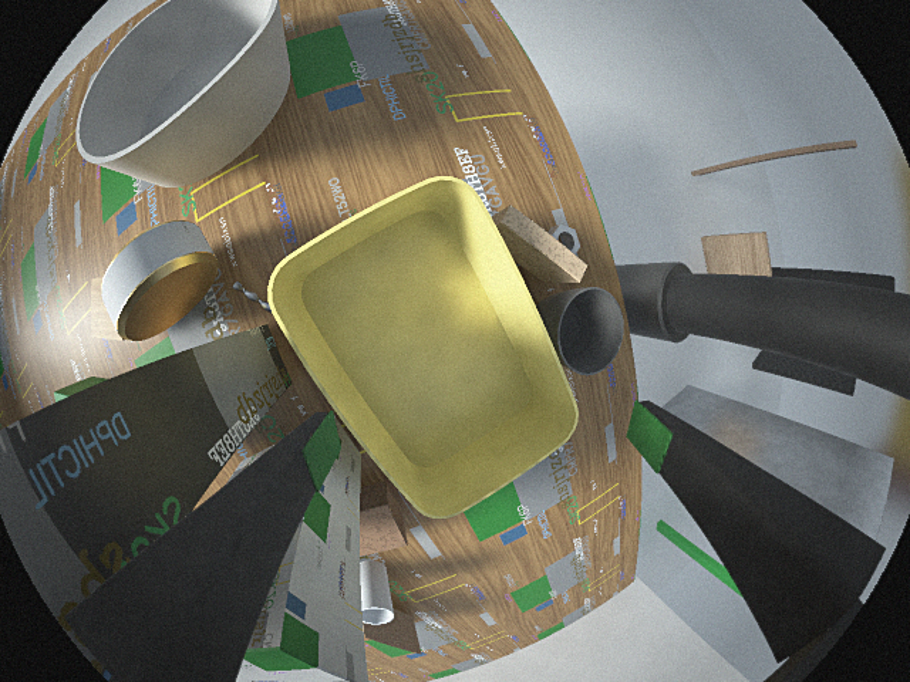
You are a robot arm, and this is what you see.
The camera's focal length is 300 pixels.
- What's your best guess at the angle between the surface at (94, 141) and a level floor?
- 87°
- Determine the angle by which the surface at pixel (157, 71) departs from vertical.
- 4°
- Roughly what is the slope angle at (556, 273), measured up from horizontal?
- 89°
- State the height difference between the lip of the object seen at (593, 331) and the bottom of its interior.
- 2 inches
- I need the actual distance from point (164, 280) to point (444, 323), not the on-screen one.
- 7 inches
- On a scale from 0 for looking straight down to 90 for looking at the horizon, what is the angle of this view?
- 17°
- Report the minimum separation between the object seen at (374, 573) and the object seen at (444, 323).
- 5 inches
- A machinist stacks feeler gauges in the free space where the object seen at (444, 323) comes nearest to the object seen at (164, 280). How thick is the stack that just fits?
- 2 inches
